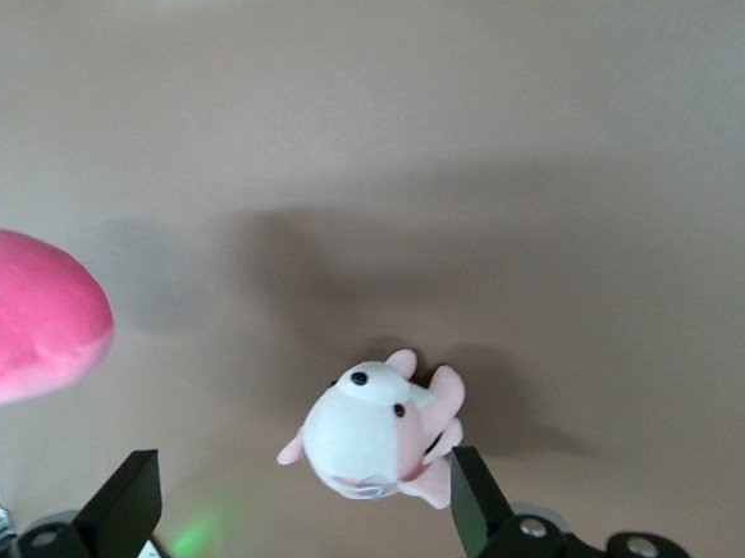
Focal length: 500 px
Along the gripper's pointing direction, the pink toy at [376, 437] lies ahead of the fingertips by 216 millimetres.
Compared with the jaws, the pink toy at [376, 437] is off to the right.
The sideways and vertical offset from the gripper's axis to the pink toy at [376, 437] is 43 millimetres right and 93 millimetres down.
